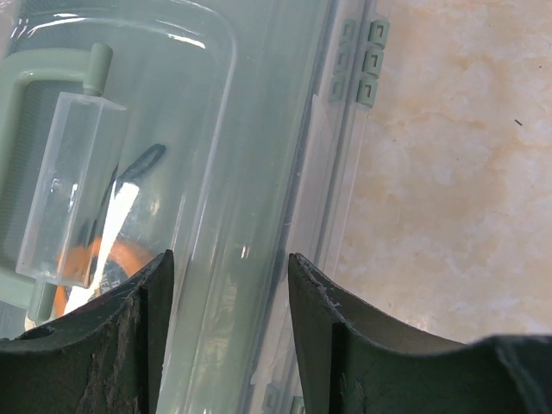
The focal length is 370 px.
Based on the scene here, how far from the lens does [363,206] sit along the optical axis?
342mm

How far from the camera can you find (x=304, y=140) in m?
0.14

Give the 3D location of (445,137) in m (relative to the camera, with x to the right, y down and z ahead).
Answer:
(0.146, -0.060, 0.338)

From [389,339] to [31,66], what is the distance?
0.18 metres

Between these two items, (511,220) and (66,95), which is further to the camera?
(511,220)

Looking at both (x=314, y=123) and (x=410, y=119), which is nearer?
(x=314, y=123)

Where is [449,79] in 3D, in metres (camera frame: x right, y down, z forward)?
(0.152, -0.112, 0.343)

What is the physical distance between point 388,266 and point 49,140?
27.9 cm

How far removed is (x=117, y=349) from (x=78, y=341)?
1.3 cm

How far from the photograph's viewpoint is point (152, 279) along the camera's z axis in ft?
0.35

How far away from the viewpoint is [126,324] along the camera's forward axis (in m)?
0.08

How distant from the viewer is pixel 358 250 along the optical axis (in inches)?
13.33

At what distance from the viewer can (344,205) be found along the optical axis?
0.34m

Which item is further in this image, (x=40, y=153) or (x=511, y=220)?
(x=511, y=220)

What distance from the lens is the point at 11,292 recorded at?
5.95 inches

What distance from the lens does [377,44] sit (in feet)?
0.78

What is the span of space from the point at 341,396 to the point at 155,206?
12.5cm
